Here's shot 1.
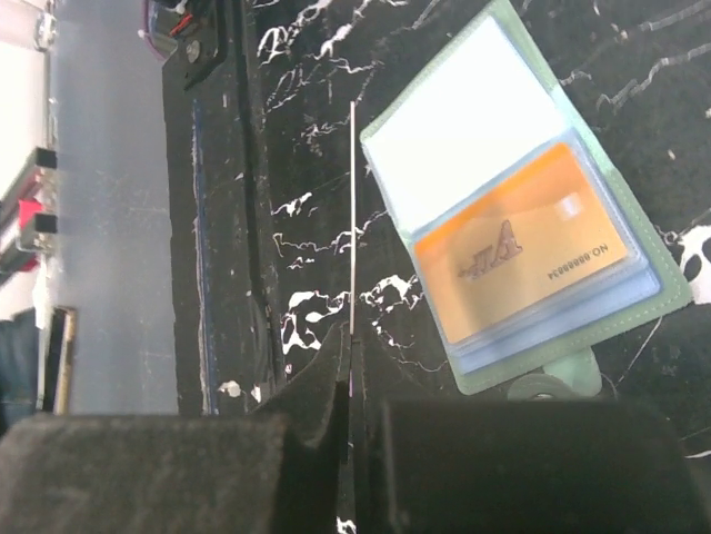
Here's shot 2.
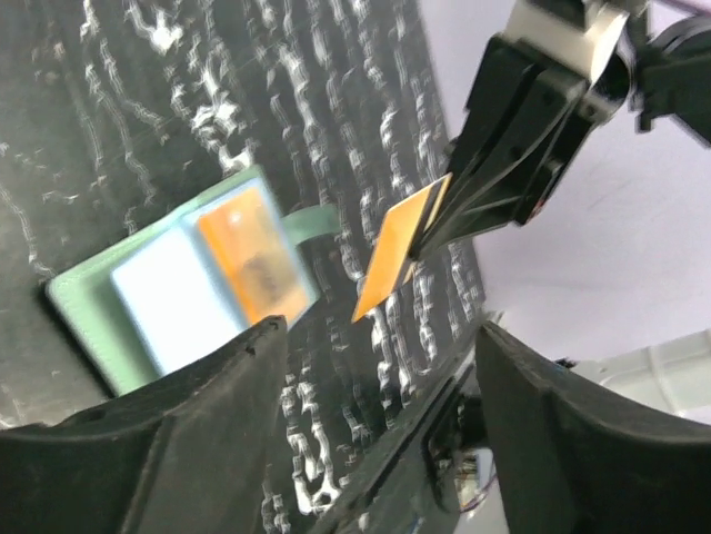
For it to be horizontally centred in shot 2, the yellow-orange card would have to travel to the right.
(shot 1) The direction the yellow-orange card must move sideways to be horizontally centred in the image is left.
